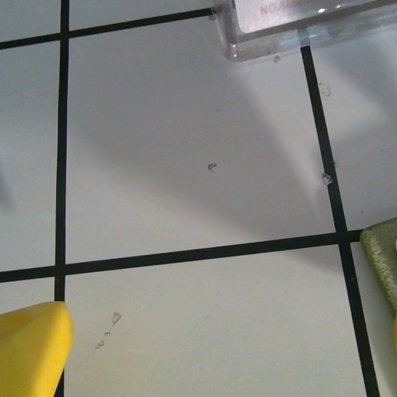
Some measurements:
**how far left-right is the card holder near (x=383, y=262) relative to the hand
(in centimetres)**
I'd say 4.9cm right.

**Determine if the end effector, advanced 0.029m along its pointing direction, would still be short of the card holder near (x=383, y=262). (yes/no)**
no

